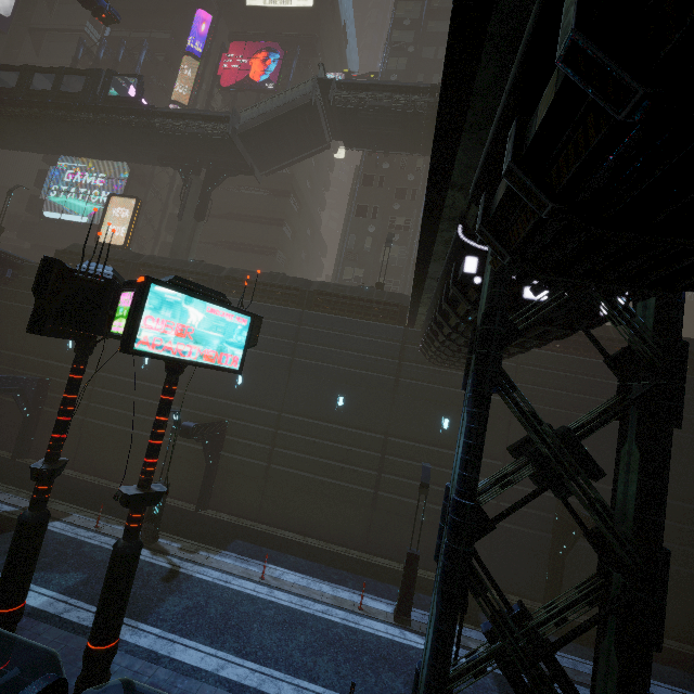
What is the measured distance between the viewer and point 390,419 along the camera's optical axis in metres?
18.7

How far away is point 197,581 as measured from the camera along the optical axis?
41.9ft

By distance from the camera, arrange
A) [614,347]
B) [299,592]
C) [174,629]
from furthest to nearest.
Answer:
[614,347]
[299,592]
[174,629]

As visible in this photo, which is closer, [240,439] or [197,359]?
[197,359]

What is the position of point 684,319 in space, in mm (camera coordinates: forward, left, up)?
(51938, -50558, 4139)

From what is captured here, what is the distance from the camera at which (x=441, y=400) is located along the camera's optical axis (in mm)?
18219

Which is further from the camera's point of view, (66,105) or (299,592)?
(66,105)

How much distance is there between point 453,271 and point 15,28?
75.6 meters

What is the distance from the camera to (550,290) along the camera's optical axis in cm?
537

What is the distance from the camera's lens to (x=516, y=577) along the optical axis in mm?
16750

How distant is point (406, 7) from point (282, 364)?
37.8 meters

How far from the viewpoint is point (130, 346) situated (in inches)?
255

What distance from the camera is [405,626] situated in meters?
12.6

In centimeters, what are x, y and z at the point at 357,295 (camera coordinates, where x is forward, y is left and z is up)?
(2027, -60, 301)

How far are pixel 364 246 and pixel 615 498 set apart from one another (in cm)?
2750

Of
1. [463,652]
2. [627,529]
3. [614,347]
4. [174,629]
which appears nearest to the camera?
[627,529]

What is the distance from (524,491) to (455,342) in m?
10.6

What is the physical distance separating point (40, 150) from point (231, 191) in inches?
643

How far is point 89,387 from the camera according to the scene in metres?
21.2

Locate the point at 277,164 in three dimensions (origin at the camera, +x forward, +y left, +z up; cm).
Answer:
(2752, 555, 1449)

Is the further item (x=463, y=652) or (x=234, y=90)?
(x=234, y=90)

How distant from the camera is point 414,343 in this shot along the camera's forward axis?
18.9 m

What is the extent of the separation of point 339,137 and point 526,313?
87.2 ft
